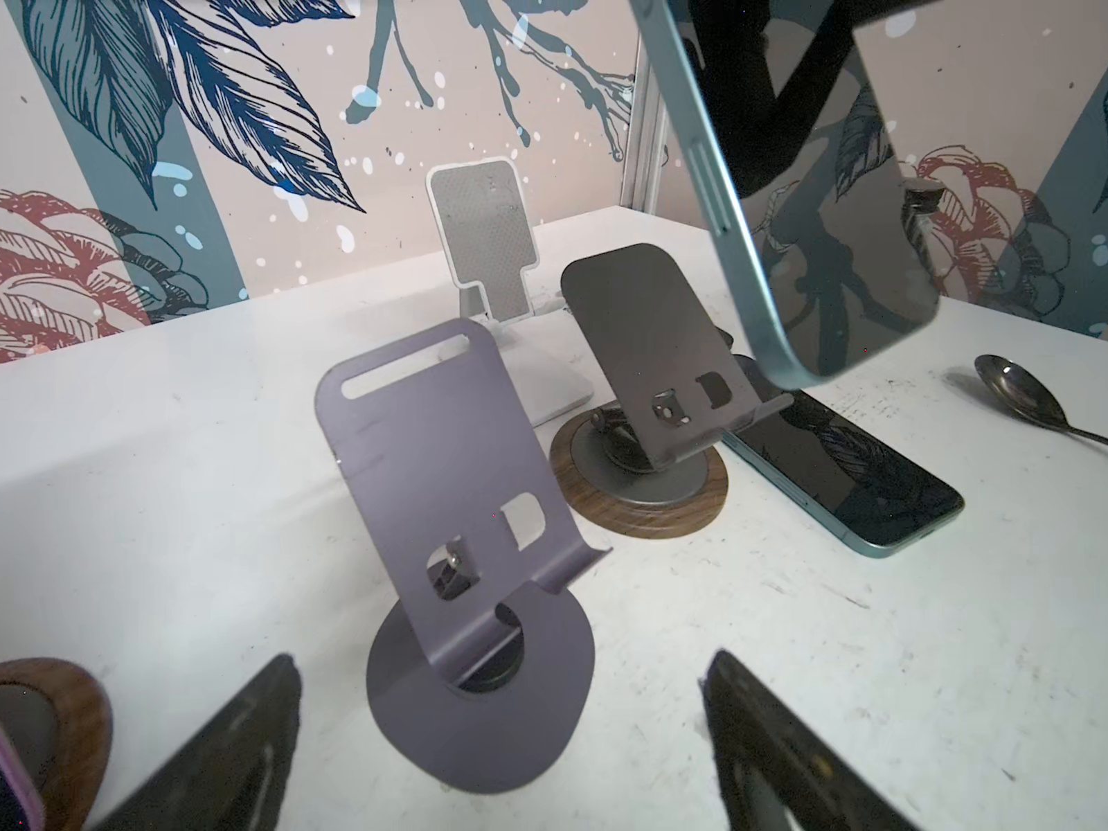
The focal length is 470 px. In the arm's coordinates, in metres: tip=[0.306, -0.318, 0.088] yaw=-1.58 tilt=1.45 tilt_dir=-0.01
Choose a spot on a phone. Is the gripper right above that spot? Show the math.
Phone: pixel (808, 200)
Where the gripper would land: (501, 825)
Gap right in the image ~ 0.065 m
Gap up in the image ~ 0.051 m
Image right, in the arm's axes = (cos(yaw), sin(yaw)) = (cos(-1.58), sin(-1.58)) = (-0.009, -1.000)
Image up, in the arm's axes = (-sin(yaw), cos(yaw)) = (1.000, -0.009)
Move = gap right * image right + gap up * image up = 0.065 * (-0.009, -1.000) + 0.051 * (1.000, -0.009) = (0.050, -0.065) m
Target = tip + move = (0.306, -0.318) + (0.050, -0.065) = (0.356, -0.383) m
Distance to move = sqrt(0.050**2 + (-0.065)**2) = 0.082 m
Lined up (within 0.02 m)? 0.082 >= 0.02, so no
